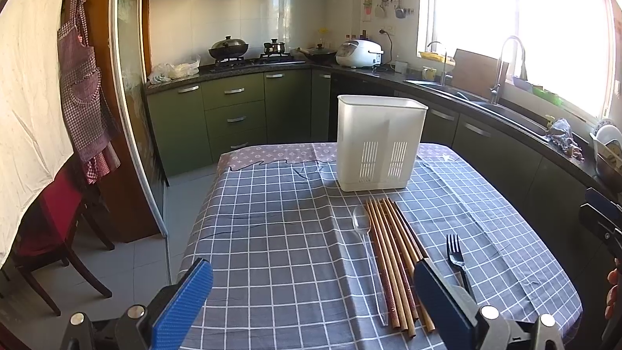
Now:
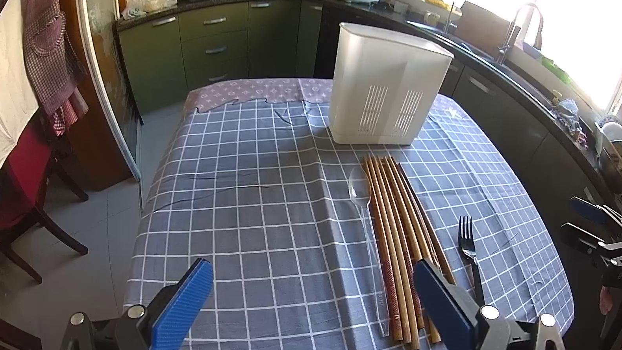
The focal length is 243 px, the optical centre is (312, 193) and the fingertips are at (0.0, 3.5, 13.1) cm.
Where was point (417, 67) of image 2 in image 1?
[398, 122]
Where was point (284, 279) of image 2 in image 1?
[303, 285]
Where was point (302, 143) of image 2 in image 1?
[316, 192]
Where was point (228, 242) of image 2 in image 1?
[260, 261]
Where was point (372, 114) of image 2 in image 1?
[369, 164]
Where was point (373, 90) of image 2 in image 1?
[367, 146]
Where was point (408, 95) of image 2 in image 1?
[395, 146]
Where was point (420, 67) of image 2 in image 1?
[401, 122]
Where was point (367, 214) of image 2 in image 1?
[368, 239]
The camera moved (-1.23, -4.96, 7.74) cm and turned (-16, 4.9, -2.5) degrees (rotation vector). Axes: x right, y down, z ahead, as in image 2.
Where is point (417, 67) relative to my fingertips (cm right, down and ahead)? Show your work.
Same point in image 1: (398, 122)
Lens distortion: too large to triangulate
Depth ≈ 24.0 cm
Right of the camera ≈ 12.5 cm
Down from the camera ≈ -15.0 cm
Offset = (right, down, depth) - fingertips = (12.5, -15.0, 24.0) - (0.0, 3.5, 13.1) = (12.5, -18.5, 10.9) cm
Between the fingers? no
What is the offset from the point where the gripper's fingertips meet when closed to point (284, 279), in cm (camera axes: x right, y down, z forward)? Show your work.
Same point in image 1: (303, 285)
Lens distortion: small
Without the rotation = (303, 285) rotated by (16, -4.9, 2.5) degrees = (281, 213)
Shift in y = 213 - 279 = -66 px
Pixels from centre = 213 - 193 = 20 px
Depth = (focal length × move down - pixels from centre × move ahead) / shift = (243 × (-4.96) - 20 × 7.74) / (-66) = (-1205.28 - 154.8) / (-66) = -1360.08 / (-66) = 20.6 cm
Right of the camera ≈ -2.5 cm
Down from the camera ≈ 7.6 cm
Offset = (right, down, depth) - fingertips = (-2.5, 7.6, 20.6) - (0.0, 3.5, 13.1) = (-2.5, 4.1, 7.5) cm
Between the fingers? no
